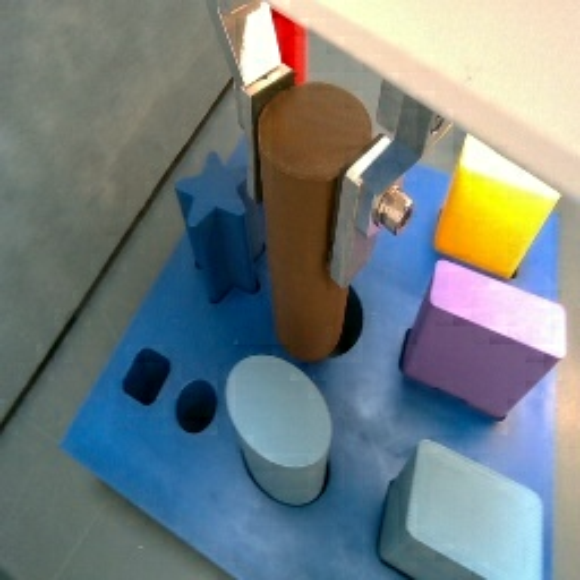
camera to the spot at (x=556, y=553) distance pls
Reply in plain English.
19.5 centimeters from the camera.
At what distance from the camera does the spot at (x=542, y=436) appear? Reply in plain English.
Its depth is about 17.4 centimeters.
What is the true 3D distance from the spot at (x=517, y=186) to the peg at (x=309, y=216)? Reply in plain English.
~12.8 centimeters
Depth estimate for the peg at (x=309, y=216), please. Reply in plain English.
I'd estimate 12.1 centimeters.
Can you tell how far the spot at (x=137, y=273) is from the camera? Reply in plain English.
Estimated at 29.3 centimeters.
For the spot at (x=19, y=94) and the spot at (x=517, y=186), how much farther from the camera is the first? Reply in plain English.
Just about 8.2 centimeters.
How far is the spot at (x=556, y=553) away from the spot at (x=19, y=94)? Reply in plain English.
Around 41.6 centimeters, point to point.
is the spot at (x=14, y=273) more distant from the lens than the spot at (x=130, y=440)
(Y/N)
Y
